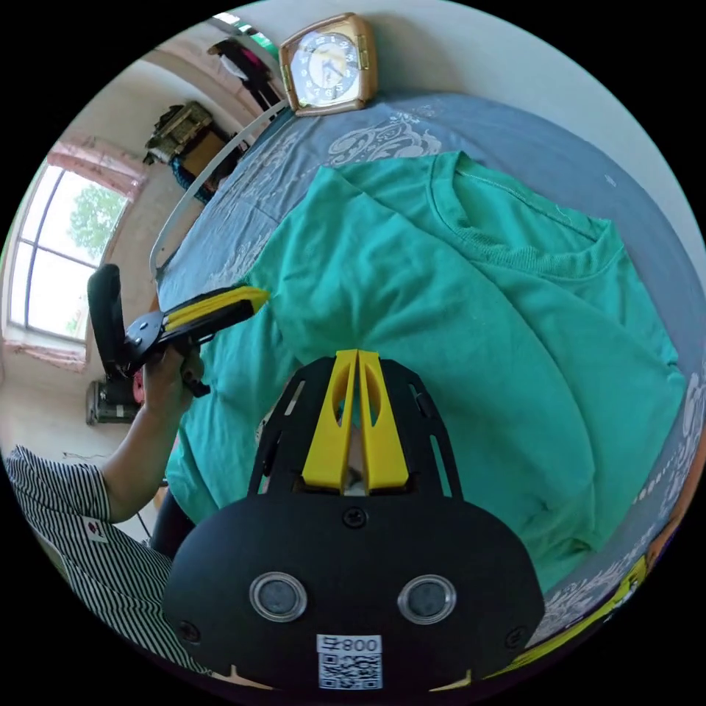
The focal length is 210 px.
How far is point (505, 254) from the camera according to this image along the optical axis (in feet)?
0.605

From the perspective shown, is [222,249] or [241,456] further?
[222,249]

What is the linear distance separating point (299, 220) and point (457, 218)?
0.259 metres

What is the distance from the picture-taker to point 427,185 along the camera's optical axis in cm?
24.3

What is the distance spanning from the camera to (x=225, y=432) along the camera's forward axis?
34.6 centimetres

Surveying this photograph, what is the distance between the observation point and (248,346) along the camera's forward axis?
1.133ft

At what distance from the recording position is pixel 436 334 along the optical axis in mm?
213

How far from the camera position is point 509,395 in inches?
6.62

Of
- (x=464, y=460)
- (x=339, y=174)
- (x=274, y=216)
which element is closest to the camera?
(x=464, y=460)

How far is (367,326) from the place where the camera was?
244 millimetres

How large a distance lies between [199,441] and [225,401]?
149 mm

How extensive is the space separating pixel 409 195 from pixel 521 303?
227 millimetres

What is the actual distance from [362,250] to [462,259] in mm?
131

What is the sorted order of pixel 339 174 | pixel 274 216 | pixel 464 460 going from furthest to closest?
pixel 274 216 → pixel 339 174 → pixel 464 460

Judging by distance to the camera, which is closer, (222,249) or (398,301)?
(398,301)

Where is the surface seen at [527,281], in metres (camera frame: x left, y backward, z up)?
(-0.188, -0.169, 0.085)

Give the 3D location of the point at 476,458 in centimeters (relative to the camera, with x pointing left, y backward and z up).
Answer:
(-12.3, -17.4, -10.0)

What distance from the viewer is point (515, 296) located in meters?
0.177

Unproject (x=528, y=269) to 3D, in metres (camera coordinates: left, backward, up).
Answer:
(-0.194, -0.169, 0.101)

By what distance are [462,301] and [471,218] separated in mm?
130

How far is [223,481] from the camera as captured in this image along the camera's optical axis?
329mm

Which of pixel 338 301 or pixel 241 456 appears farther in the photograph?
pixel 241 456

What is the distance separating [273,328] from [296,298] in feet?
0.238
